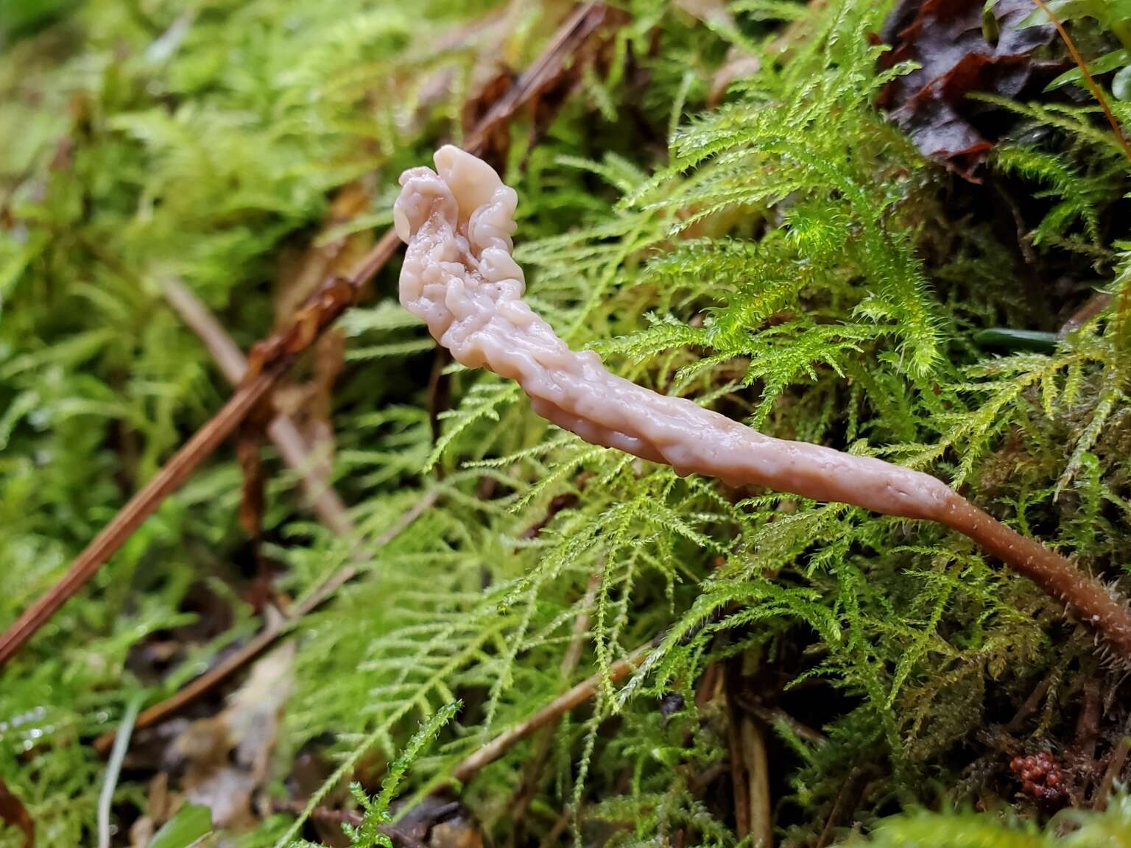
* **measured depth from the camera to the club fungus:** 0.069 meters
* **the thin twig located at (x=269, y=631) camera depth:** 0.115 meters
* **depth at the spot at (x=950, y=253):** 0.088 meters
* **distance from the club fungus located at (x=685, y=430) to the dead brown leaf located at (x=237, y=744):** 0.066 meters
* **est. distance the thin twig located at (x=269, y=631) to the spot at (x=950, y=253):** 0.077 meters
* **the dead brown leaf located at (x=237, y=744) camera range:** 0.110 meters
